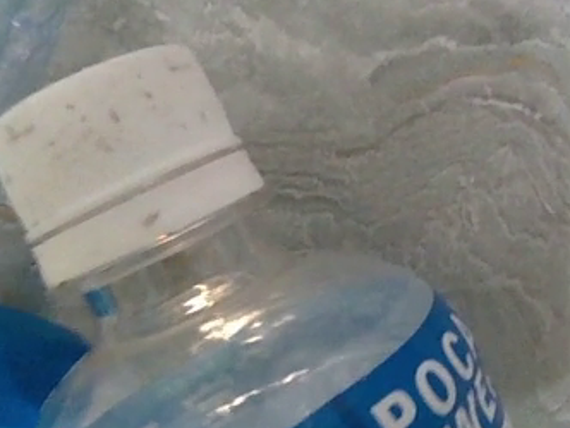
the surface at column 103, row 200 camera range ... 7.9 centimeters.
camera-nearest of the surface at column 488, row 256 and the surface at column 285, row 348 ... The surface at column 285, row 348.
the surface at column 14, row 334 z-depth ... 11.4 centimeters.
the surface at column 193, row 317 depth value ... 8.2 centimeters.
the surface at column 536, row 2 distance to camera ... 11.0 centimeters.
